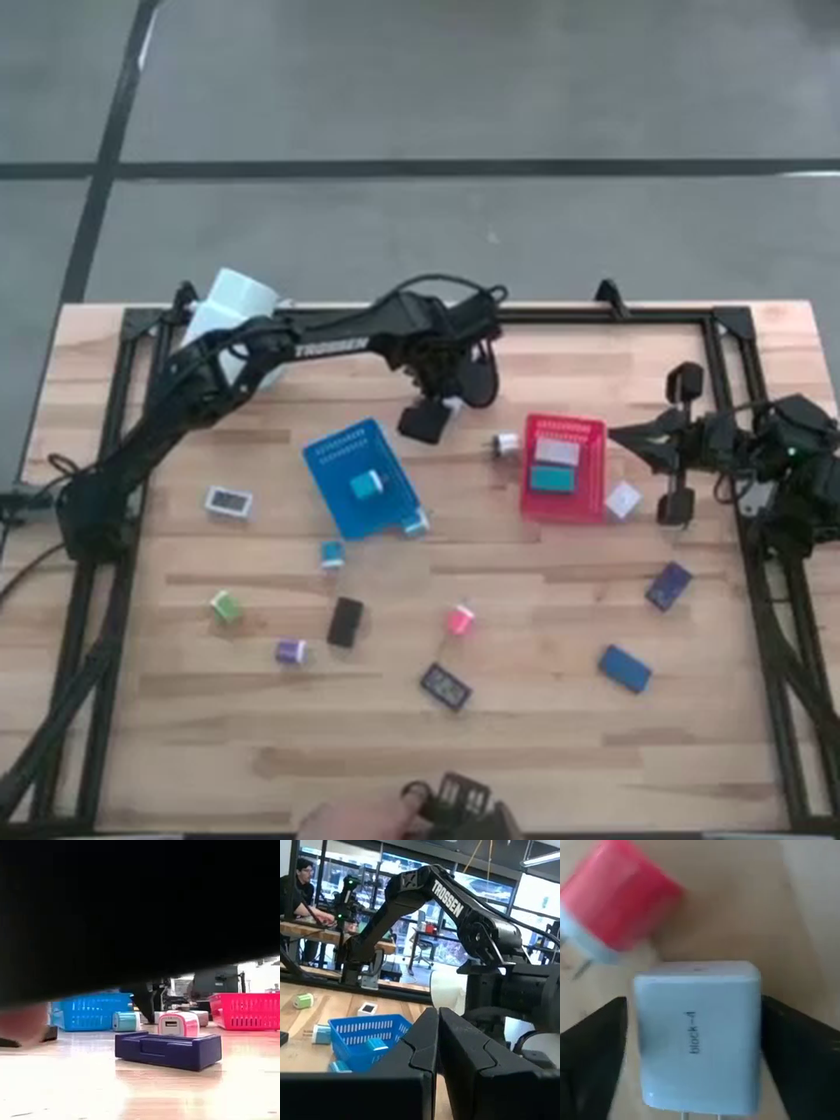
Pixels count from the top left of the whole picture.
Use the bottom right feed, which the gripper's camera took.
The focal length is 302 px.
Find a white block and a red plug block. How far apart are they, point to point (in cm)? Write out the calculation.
White block: pixel (698, 1036), depth: about 8.6 cm
Red plug block: pixel (610, 891), depth: about 8.4 cm
Difference in the image plane: about 4.8 cm
Depth difference = 8.6 - 8.4 = 0.2 cm
Distance = sqrt(difference in the image plane^2 + depth difference^2) = sqrt(4.8^2 + 0.2^2) = 4.8 cm
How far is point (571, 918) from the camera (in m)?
0.086
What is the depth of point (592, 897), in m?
0.085
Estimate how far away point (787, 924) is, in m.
0.103
